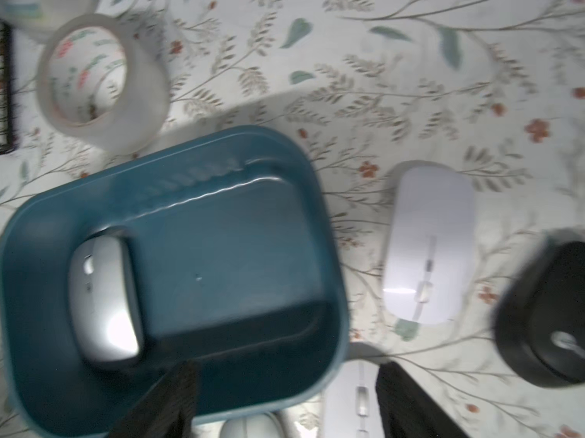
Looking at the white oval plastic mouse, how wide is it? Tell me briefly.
The white oval plastic mouse measures 6.3 cm across.
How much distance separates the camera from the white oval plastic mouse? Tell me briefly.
The white oval plastic mouse lies at roughly 18.8 cm from the camera.
